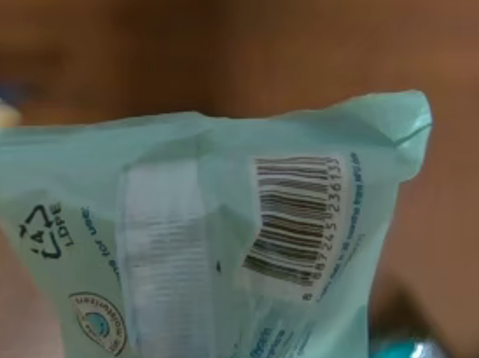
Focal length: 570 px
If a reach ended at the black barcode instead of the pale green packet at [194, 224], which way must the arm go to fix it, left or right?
Left.
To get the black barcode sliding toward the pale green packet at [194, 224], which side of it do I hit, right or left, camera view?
Right.
